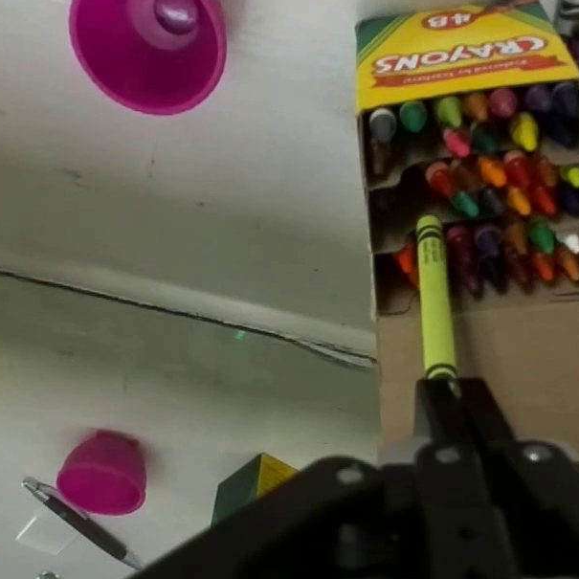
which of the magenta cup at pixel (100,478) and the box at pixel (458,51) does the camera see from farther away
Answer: The magenta cup
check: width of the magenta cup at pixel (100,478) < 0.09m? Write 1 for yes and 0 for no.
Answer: 1
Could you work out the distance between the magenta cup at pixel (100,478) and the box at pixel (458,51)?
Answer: 34.9cm
